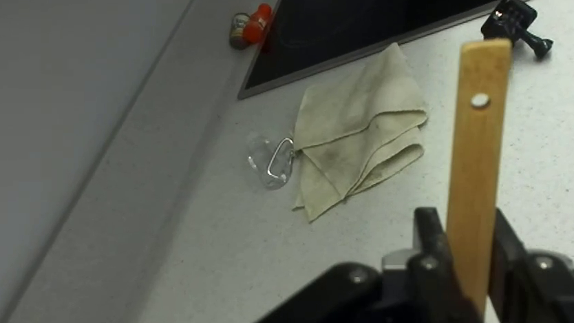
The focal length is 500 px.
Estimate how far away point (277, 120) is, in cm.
61.5
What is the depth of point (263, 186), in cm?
55.1
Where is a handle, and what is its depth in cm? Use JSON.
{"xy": [480, 160], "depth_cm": 13.6}
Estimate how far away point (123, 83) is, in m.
0.653
